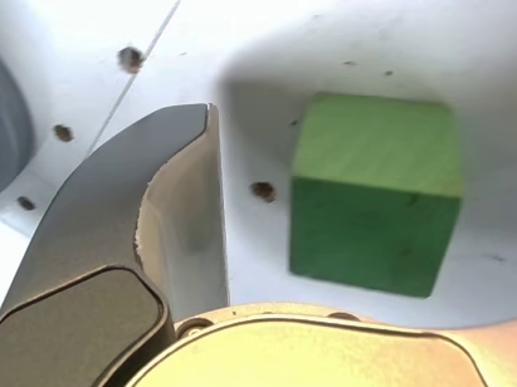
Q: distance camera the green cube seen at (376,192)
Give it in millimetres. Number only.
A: 118
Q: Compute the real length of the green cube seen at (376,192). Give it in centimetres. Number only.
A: 5.5
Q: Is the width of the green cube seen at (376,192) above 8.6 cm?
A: no
